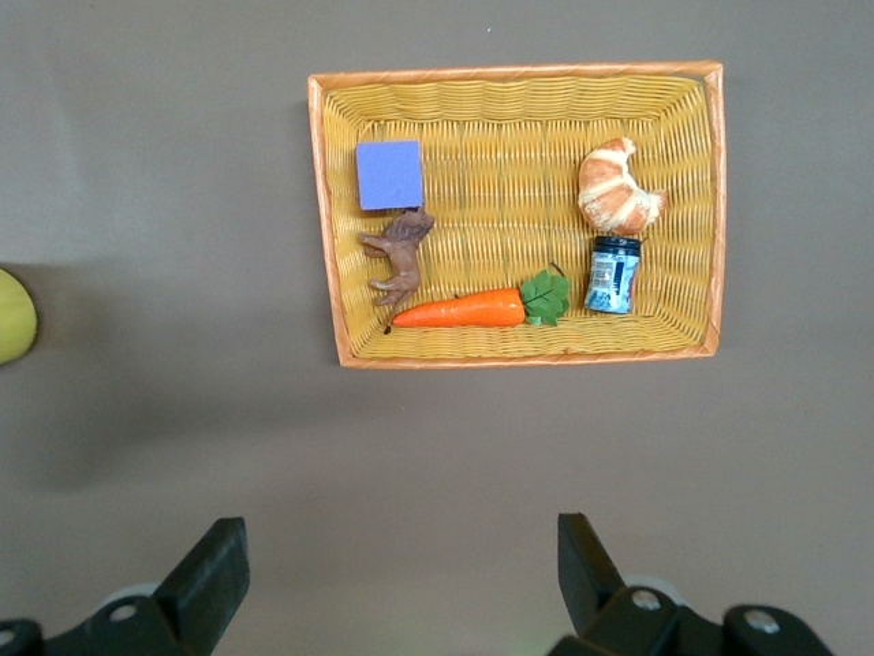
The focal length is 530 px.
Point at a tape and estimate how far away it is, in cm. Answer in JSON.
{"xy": [10, 315], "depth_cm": 54.6}
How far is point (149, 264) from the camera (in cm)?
58.0
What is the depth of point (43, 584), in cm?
63.9
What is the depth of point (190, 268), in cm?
58.1
